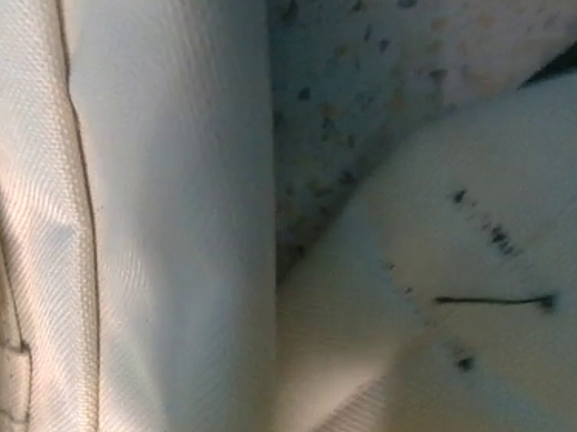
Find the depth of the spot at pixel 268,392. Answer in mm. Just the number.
91
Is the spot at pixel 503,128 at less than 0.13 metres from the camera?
Yes.
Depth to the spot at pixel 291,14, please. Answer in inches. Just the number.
3.9
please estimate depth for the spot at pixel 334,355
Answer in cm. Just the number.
9.9
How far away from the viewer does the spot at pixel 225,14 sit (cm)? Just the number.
8.1
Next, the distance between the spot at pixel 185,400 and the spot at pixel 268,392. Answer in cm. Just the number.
1.3
